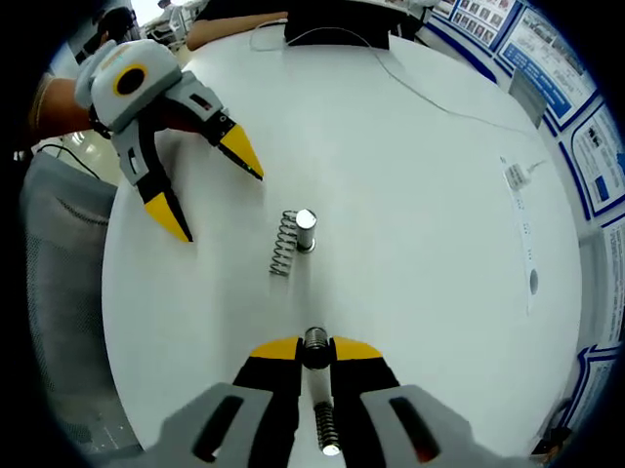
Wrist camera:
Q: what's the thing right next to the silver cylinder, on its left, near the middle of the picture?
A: It's a metal coil spring.
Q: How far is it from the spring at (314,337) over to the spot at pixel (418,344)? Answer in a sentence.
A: It comes to 10.3 centimetres.
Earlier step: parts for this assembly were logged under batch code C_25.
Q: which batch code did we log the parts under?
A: The parts were logged under batch code C_25.
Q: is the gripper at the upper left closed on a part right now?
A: No, its fingers are open with nothing between them.
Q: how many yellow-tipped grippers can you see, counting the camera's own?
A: There are two yellow-tipped grippers in view.
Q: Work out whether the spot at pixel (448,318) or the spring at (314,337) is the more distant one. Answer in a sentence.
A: It would be the spot at pixel (448,318).
